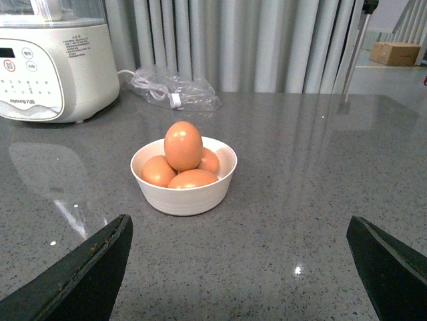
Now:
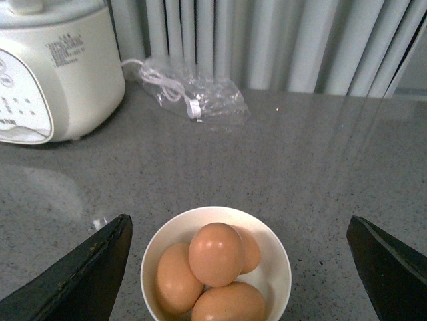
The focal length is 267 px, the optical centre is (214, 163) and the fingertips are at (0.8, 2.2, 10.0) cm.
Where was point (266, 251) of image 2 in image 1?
[224, 161]
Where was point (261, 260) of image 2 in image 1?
[220, 169]
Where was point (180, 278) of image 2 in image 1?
[159, 170]
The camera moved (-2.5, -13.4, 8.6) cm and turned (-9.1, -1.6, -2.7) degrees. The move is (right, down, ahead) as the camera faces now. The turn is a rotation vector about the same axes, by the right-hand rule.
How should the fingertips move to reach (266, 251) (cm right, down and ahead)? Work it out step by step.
Match in image 1: (224, 161)
Lens distortion: small
Without the rotation = (224, 161) rotated by (9.1, 1.6, 2.7) degrees = (233, 119)
Parallax in y = 119 - 251 = -132 px
Pixels from centre = 119 - 163 = -44 px
Depth = (focal length * move down - pixels from centre * move ahead) / parallax = (267 * (-13.4) - (-44) * 8.6) / (-132) = (-3577.8 - (-378.4)) / (-132) = -3199.4 / (-132) = 24.2 cm
Right of the camera = (x - centre x) * depth / focal length = (266 - 214) * 24.2 / 267 = 4.7 cm
Down from the camera = (y - centre y) * depth / focal length = (251 - 163) * 24.2 / 267 = 8.0 cm
From the fingertips = (right, down, depth) - fingertips = (4.7, 8.0, 24.2) - (0.8, 2.2, 10.0) = (3.9, 5.8, 14.2) cm
Between the fingers? no
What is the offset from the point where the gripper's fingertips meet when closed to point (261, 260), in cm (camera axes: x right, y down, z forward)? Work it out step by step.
Match in image 1: (220, 169)
Lens distortion: small
Without the rotation = (220, 169) rotated by (9.1, 1.6, 2.7) degrees = (228, 127)
Parallax in y = 127 - 260 = -133 px
Pixels from centre = 127 - 163 = -36 px
Depth = (focal length * move down - pixels from centre * move ahead) / parallax = (267 * (-13.4) - (-36) * 8.6) / (-133) = (-3577.8 - (-309.6)) / (-133) = -3268.2 / (-133) = 24.6 cm
Right of the camera = (x - centre x) * depth / focal length = (261 - 214) * 24.6 / 267 = 4.3 cm
Down from the camera = (y - centre y) * depth / focal length = (260 - 163) * 24.6 / 267 = 8.9 cm
From the fingertips = (right, down, depth) - fingertips = (4.3, 8.9, 24.6) - (0.8, 2.2, 10.0) = (3.5, 6.7, 14.6) cm
Between the fingers? no
